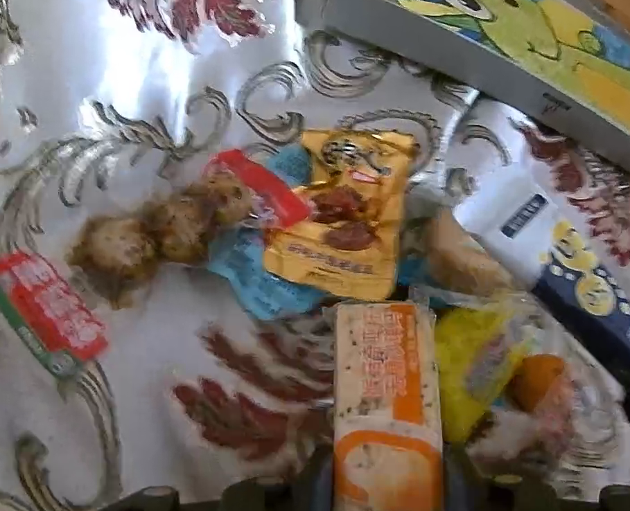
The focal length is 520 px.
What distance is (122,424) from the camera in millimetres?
159

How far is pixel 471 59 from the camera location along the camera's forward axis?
31.0 centimetres

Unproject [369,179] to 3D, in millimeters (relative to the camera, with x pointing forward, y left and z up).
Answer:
(259, -27, 39)

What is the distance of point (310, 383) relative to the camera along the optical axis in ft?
0.723

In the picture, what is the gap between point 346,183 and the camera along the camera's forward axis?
256mm

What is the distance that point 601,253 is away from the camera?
31.2 cm

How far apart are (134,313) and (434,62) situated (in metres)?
0.246

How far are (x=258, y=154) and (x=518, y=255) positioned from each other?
5.85 inches

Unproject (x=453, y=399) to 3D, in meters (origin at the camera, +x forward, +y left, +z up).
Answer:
(0.216, -0.061, -0.064)

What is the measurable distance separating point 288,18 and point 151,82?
0.109 m

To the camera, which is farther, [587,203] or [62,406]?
[587,203]

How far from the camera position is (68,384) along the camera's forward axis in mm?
162

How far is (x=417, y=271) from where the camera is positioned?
0.785 ft

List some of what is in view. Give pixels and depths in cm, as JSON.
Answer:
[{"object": "yellow packet", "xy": [476, 367], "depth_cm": 23.4}, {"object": "golden pouch", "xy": [344, 228], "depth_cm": 24.9}, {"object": "red sachet", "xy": [43, 311], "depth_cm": 17.1}]

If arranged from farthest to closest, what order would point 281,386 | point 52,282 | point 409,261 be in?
point 409,261
point 281,386
point 52,282

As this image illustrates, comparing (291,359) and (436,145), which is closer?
(291,359)

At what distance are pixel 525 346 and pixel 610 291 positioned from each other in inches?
4.38

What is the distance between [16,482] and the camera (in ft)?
0.442
